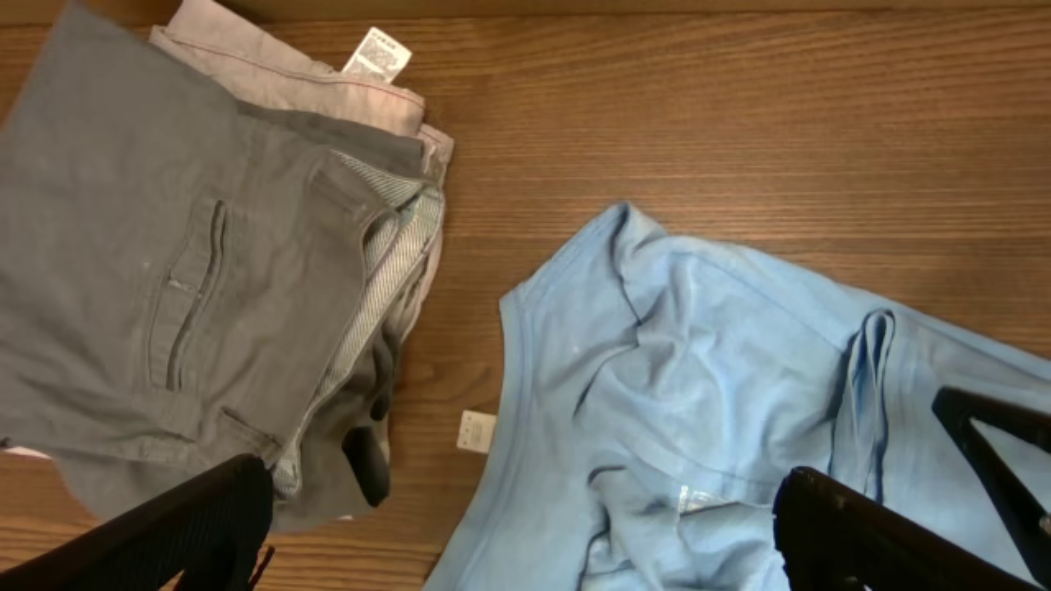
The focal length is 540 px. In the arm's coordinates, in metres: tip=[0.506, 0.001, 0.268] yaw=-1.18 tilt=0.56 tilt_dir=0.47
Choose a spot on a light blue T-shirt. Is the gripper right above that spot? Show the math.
Light blue T-shirt: at (710, 370)
Going straight down, the gripper lands at: (545, 387)
Offset right in the image ≈ 0.108 m
Offset up in the image ≈ 0.013 m
Image right, in the arm's axes = (cos(yaw), sin(yaw)) = (cos(-1.18), sin(-1.18)) = (0.381, -0.925)
Image up, in the arm's axes = (-sin(yaw), cos(yaw)) = (0.925, 0.381)
Move = offset right × image right + offset up × image up = 0.108 × (0.381, -0.925) + 0.013 × (0.925, 0.381) = (0.053, -0.095) m
Goal = tip + move = (0.506, 0.001) + (0.053, -0.095) = (0.559, -0.094) m
Length of the move = √(0.053² + (-0.095)²) = 0.109 m
Lined up (within 0.02 m)? 0.109 ≥ 0.02, so no
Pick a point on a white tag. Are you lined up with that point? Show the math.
White tag: at (381, 56)
Going straight down, the gripper lands at: (545, 387)
Offset right in the image ≈ -0.123 m
Offset up in the image ≈ 0.240 m
Image right, in the arm's axes = (cos(yaw), sin(yaw)) = (cos(-1.18), sin(-1.18)) = (0.381, -0.925)
Image up, in the arm's axes = (-sin(yaw), cos(yaw)) = (0.925, 0.381)
Move = offset right × image right + offset up × image up = -0.123 × (0.381, -0.925) + 0.240 × (0.925, 0.381) = (0.175, 0.205) m
Goal = tip + move = (0.506, 0.001) + (0.175, 0.205) = (0.681, 0.206) m
Length of the move = √(0.175² + 0.205²) = 0.270 m
Lined up (within 0.02 m)? 0.270 ≥ 0.02, so no
